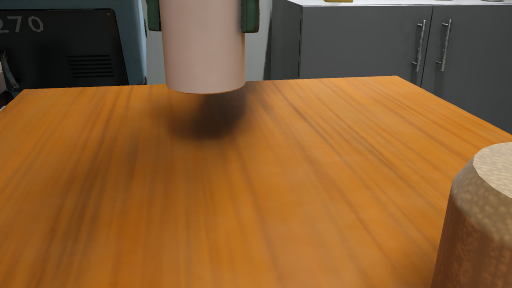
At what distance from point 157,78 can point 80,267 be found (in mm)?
1689

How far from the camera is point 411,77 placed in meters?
1.567

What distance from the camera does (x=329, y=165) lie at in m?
0.354

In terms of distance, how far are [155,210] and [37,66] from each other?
31.81 inches

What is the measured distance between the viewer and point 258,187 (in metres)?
0.319

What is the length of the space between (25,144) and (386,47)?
1.332m

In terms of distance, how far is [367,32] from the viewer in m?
1.475

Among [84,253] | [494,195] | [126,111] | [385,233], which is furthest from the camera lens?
[126,111]

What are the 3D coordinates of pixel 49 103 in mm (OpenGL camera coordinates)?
(-230, 45, -495)

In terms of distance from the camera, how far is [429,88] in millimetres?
1597

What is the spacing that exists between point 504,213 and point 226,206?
180 mm

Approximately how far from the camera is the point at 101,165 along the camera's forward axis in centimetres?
35.0

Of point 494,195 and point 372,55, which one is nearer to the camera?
point 494,195

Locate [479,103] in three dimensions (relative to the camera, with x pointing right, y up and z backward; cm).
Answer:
(83.2, 15.1, -165.8)

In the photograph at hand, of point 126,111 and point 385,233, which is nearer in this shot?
point 385,233

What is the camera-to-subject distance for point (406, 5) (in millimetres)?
1464

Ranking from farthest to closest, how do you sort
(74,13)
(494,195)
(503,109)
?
(503,109) → (74,13) → (494,195)

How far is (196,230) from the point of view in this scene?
0.878 feet

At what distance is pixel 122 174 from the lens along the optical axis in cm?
33.5

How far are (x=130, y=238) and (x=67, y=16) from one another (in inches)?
28.71

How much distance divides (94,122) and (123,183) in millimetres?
143

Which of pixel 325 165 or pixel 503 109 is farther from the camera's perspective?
pixel 503 109

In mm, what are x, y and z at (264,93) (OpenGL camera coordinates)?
(10, 61, -541)
